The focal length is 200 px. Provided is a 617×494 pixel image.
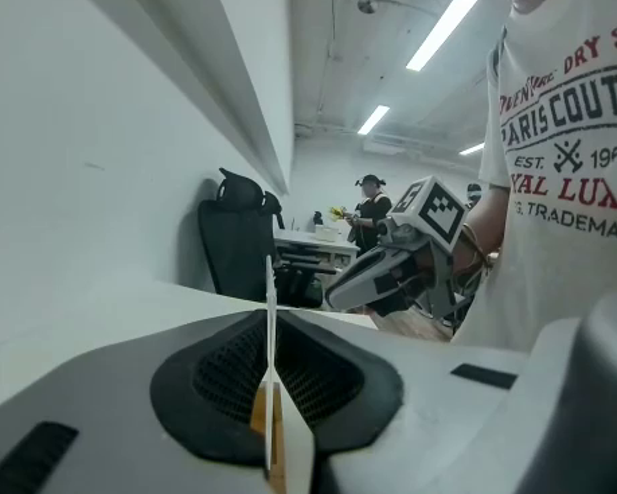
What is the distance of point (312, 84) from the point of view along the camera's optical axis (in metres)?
2.545

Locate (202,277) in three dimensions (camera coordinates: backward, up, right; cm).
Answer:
(-81.5, -14.8, -45.5)

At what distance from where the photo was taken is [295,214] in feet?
14.659

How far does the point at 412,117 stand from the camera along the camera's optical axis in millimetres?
3552

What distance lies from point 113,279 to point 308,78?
10.953ft

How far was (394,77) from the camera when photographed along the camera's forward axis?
2421 millimetres

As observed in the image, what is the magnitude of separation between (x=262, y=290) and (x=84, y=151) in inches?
39.53

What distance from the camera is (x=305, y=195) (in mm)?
4460

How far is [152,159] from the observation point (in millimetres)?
381

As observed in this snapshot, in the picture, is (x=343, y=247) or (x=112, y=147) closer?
(x=112, y=147)

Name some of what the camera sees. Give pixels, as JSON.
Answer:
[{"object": "thin white card", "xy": [269, 284]}]

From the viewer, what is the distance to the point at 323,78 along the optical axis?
241.3 cm

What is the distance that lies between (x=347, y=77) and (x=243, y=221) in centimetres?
305.6

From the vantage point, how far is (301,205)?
4471 millimetres

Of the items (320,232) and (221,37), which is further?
(320,232)

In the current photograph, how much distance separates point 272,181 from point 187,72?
2275 millimetres

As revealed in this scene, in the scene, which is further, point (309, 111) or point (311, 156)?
point (311, 156)

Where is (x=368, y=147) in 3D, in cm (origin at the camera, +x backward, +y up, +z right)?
(-433.9, 223.4, 146.4)
